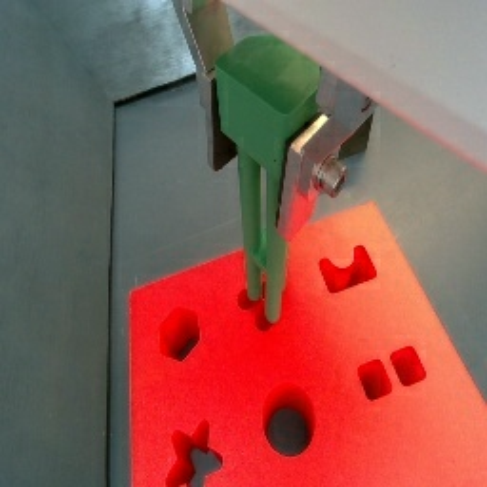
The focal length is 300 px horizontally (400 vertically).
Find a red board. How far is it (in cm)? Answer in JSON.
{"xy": [385, 394], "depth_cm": 20.8}
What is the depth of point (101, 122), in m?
0.441
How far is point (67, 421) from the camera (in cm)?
23.6
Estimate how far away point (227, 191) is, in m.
0.373
